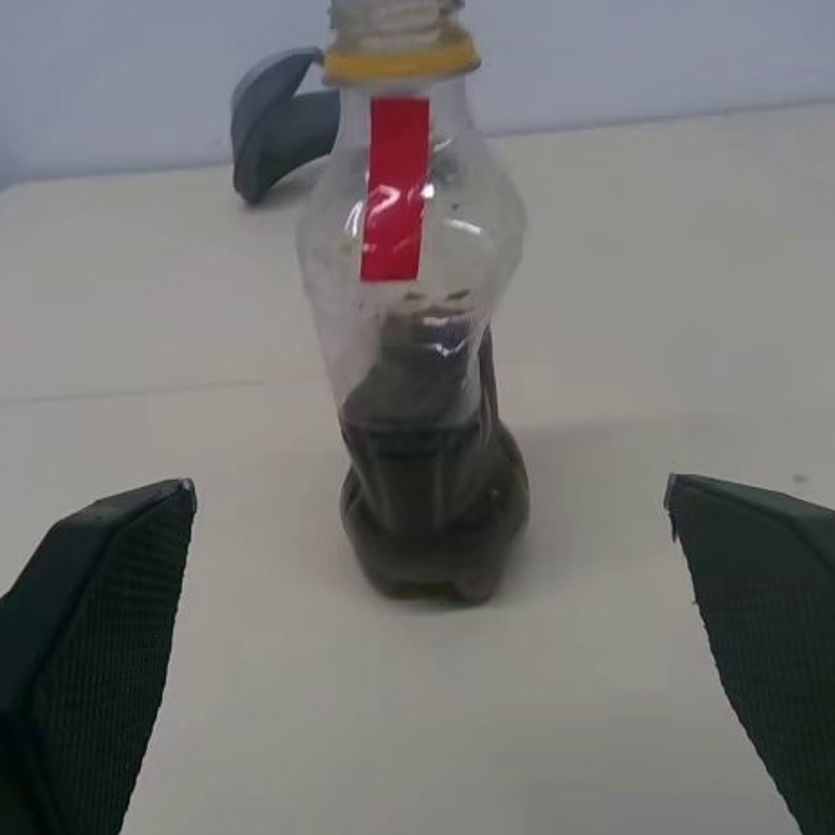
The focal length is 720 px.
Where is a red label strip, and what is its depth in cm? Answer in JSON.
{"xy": [401, 121], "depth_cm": 13.6}
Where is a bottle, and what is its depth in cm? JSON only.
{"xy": [412, 226], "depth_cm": 14.0}
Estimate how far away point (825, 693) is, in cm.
6.9
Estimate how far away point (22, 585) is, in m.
0.07
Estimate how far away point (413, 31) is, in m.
0.13
